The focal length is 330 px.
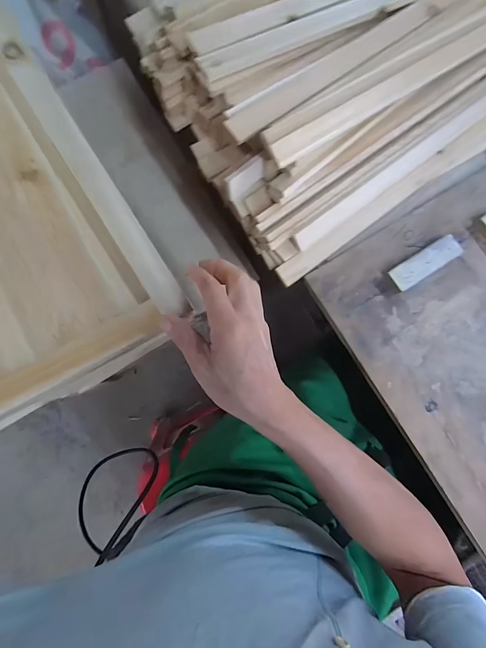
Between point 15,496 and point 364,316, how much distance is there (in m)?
1.12

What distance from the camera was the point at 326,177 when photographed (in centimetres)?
42.0

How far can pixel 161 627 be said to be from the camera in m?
0.18

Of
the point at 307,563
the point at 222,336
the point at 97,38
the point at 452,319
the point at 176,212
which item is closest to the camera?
the point at 222,336

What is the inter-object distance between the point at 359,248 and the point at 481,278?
168 mm

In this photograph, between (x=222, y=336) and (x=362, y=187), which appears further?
(x=362, y=187)

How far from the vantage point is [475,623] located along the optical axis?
23.6 cm

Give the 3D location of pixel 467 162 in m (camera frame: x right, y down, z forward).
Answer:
(0.328, -0.236, 0.476)

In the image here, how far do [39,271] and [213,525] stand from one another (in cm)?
28.5

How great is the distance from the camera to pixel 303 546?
0.31 meters

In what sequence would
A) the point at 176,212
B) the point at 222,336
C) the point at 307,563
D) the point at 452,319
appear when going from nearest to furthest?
the point at 222,336 < the point at 307,563 < the point at 452,319 < the point at 176,212

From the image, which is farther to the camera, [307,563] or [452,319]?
[452,319]

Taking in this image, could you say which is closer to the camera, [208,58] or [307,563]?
[307,563]

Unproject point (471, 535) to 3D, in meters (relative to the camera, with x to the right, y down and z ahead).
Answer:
(0.278, 0.257, 0.396)

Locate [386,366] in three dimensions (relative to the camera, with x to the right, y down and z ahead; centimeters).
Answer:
(18.3, 5.4, 41.4)

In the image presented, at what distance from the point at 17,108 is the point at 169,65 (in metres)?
0.20

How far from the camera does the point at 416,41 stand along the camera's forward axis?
42.7 cm

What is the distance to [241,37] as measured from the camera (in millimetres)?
383

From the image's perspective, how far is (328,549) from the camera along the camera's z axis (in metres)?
0.33

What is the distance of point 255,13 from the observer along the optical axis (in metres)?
0.38

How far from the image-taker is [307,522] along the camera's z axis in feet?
1.16

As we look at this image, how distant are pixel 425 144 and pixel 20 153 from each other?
495 millimetres

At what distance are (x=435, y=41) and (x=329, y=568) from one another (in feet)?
2.08
